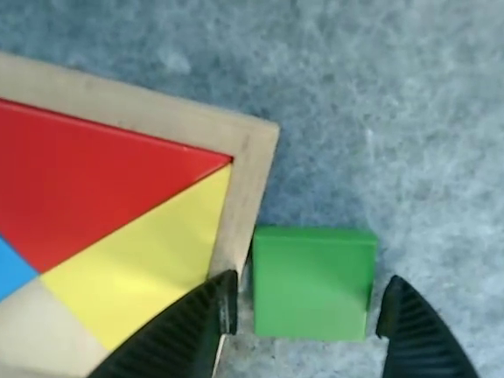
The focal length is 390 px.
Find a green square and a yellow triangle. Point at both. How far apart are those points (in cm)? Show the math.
Green square: at (312, 271), depth ≈ 11.5 cm
Yellow triangle: at (128, 276), depth ≈ 11.8 cm
Gap across the image ≈ 5.5 cm
Depth gap = 11.8 − 11.5 = 0.3 cm
Straight-line distance = √(gap across the image² + depth gap²) = √(5.5² + 0.3²) = 5.5 cm
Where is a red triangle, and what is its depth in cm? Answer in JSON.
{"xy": [59, 179], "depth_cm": 10.5}
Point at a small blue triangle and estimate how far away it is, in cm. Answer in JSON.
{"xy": [2, 271], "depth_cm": 11.8}
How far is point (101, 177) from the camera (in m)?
0.105
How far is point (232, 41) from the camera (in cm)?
10.0
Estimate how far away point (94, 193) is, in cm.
10.7
